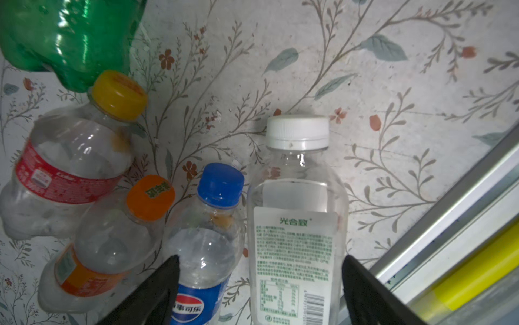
If the green bottle at (71, 37) were in the middle of the frame, which direction, left or right, would the camera turn to put the orange cap at (150, 198) there instead?
Answer: right
Should the camera pan left to bring the green bottle at (71, 37) to the centre of the shot?
Answer: yes
Which edge of the image, right or left, is the orange cap at (150, 198) closer to than the gripper is?
Answer: left
